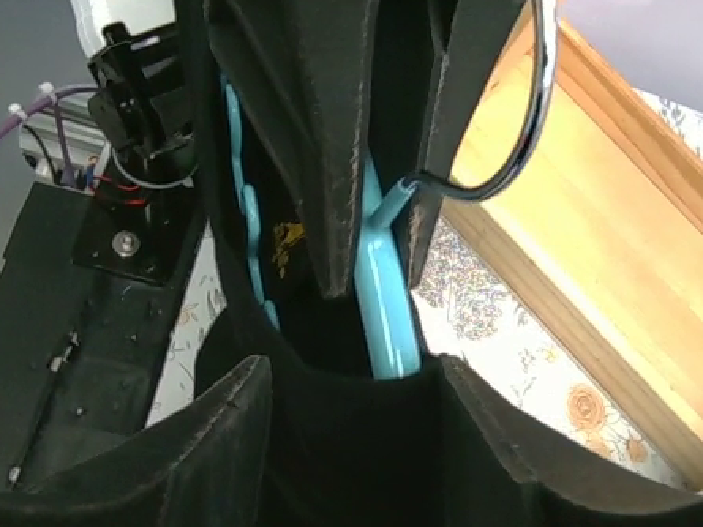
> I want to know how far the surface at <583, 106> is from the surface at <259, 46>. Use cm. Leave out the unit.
57.1
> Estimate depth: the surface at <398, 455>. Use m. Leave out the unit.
0.142
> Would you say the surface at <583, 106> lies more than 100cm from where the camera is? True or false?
false
